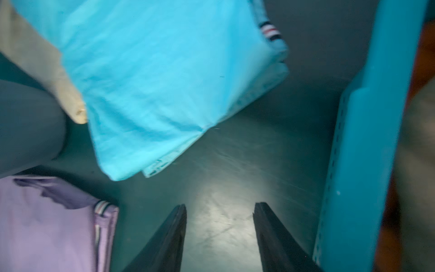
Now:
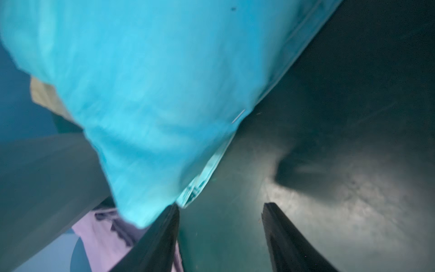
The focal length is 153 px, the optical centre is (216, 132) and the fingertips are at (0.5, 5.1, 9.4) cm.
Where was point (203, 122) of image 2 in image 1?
[187, 123]
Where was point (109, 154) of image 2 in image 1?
[107, 120]
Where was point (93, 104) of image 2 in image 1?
[104, 81]
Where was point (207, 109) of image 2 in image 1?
[190, 116]
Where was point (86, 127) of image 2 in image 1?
[88, 93]
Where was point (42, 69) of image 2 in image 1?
[53, 34]
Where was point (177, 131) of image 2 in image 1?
[169, 122]
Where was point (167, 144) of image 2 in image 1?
[159, 127]
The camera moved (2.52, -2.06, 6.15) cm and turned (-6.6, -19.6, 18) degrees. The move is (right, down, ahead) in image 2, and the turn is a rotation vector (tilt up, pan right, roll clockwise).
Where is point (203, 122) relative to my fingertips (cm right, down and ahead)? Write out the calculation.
Same point in image 1: (187, 123)
Lens distortion: small
Corrected for the turn = (187, 123) rotated by (6.6, 19.6, -18) degrees = (235, 107)
Parallax in x = 235 - 203 = 32 px
Pixels from centre = 235 - 216 = 19 px
Depth = (focal length * move right - pixels from centre * move ahead) / parallax = (153 * 2.52 - 19 * 6.15) / 32 = (385.56 - 116.85) / 32 = 268.71 / 32 = 8.4 cm
Right of the camera = (x - centre x) * depth / focal length = (203 - 216) * 8.4 / 153 = -0.7 cm
Down from the camera = (y - centre y) * depth / focal length = (122 - 132) * 8.4 / 153 = -0.5 cm
Offset = (right, down, depth) - fingertips = (-0.7, -0.5, 8.4) - (0.5, 5.1, 9.4) = (-1.2, -5.6, -1.0) cm
Between the fingers? no
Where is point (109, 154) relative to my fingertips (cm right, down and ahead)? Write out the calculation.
Same point in image 1: (107, 120)
Lens distortion: small
Corrected for the turn = (107, 120) rotated by (6.6, 19.6, -18) degrees = (170, 127)
Parallax in x = 170 - 109 = 61 px
Pixels from centre = 170 - 216 = -46 px
Depth = (focal length * move right - pixels from centre * move ahead) / parallax = (153 * 2.52 - (-46) * 6.15) / 61 = (385.56 - (-282.9)) / 61 = 668.46 / 61 = 11.0 cm
Right of the camera = (x - centre x) * depth / focal length = (109 - 216) * 11.0 / 153 = -7.7 cm
Down from the camera = (y - centre y) * depth / focal length = (154 - 132) * 11.0 / 153 = 1.6 cm
Offset = (right, down, depth) - fingertips = (-7.7, 1.6, 11.0) - (0.5, 5.1, 9.4) = (-8.2, -3.5, 1.6) cm
Between the fingers? no
